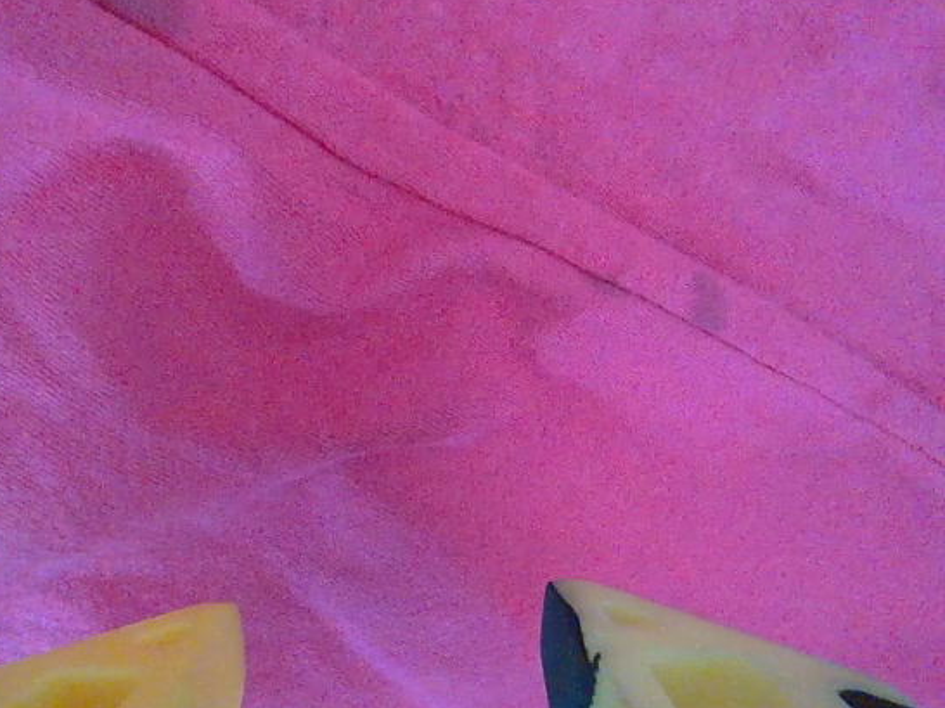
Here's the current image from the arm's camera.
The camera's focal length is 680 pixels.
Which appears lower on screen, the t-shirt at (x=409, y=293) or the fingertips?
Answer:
the fingertips
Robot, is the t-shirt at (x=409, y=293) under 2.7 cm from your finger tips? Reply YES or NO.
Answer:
NO
